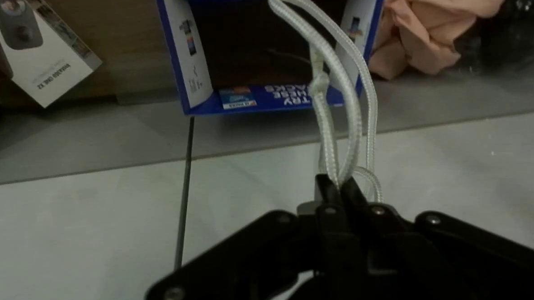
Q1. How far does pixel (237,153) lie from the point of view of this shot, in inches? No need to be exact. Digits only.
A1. 17

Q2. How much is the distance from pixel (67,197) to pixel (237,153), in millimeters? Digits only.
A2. 203

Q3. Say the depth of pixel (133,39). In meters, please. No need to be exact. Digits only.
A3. 0.58

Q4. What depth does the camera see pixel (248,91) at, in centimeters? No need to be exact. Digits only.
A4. 46

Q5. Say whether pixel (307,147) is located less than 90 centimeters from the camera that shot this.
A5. Yes

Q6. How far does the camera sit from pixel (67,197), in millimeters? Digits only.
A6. 385

